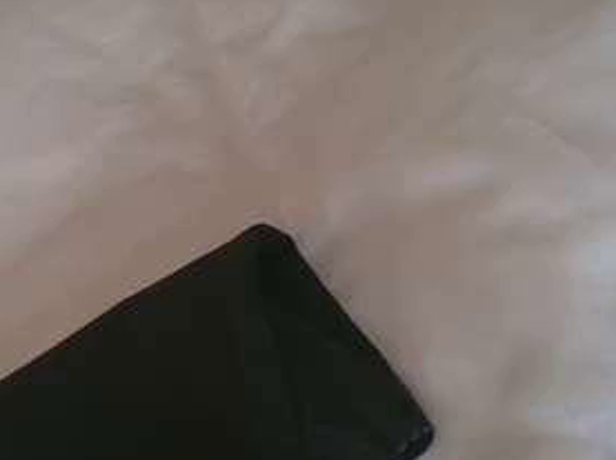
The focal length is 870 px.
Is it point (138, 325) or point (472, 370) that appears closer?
point (472, 370)

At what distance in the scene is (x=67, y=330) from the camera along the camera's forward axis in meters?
0.365

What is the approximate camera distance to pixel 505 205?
0.891ft

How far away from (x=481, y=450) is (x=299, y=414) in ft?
0.176

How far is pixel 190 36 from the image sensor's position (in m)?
0.456

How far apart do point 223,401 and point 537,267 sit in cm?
9.9

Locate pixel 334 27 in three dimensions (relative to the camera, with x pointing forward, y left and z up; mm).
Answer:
(389, -10, 86)

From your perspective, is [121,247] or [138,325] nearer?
[138,325]

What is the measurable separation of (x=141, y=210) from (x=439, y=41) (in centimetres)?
14.5

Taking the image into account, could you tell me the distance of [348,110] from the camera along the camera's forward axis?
348 millimetres

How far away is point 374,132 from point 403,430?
128 millimetres

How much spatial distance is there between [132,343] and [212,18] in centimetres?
21.1

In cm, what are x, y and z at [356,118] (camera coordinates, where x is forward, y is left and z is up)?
(34.0, -1.7, 4.1)

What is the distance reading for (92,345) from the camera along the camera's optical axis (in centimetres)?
31.1

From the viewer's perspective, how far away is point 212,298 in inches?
11.56

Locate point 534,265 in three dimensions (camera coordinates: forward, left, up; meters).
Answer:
(0.253, -0.062, -0.011)

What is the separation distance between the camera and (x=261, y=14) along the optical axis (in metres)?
0.430

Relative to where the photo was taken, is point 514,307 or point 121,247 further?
point 121,247

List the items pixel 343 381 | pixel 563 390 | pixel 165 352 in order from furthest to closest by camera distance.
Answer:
pixel 165 352
pixel 343 381
pixel 563 390

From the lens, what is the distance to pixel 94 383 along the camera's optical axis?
0.299 meters

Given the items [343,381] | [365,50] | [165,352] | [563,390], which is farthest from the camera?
[365,50]

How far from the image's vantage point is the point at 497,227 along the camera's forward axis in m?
0.268

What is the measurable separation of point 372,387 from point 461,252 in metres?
0.051
